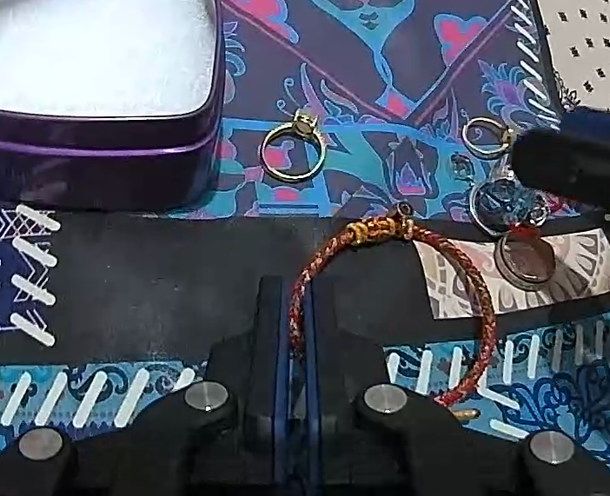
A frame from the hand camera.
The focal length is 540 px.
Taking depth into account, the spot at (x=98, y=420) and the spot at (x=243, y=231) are 2.4 inches apart.
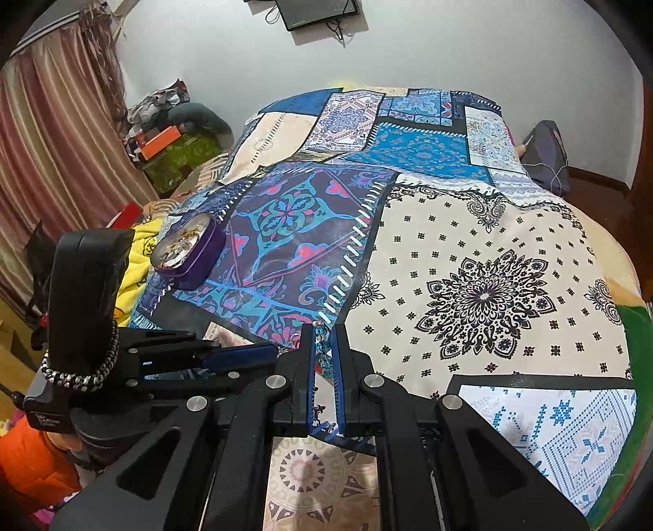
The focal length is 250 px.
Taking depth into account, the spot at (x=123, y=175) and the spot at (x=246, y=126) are 56.1 inches apart.
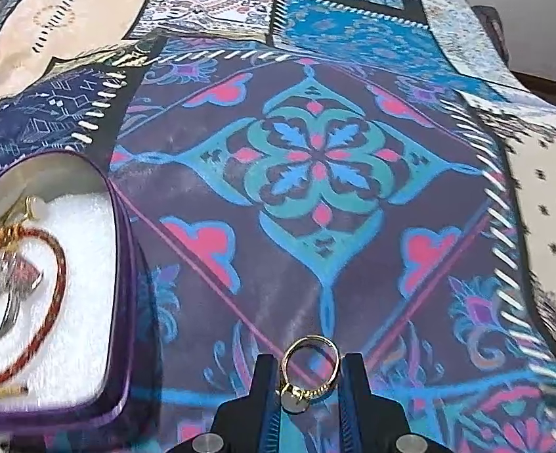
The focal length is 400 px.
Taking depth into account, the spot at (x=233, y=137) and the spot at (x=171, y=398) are 4.5 inches apart.
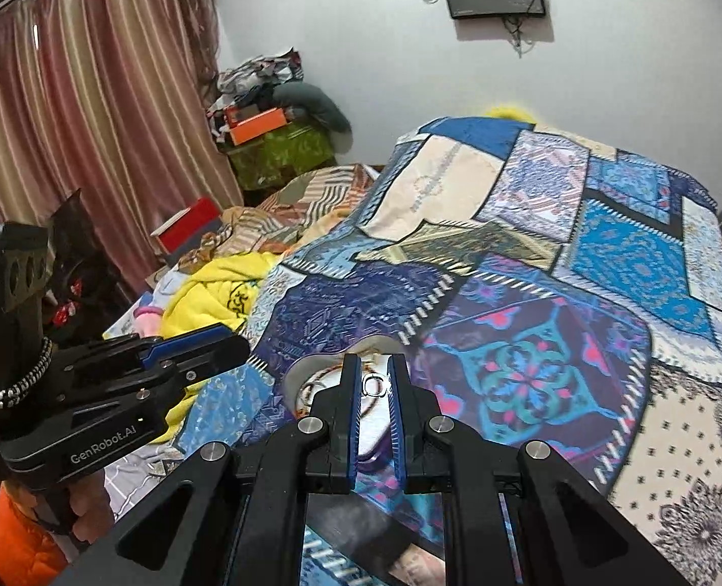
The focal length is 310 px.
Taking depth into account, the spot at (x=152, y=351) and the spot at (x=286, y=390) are 4.5 inches apart.
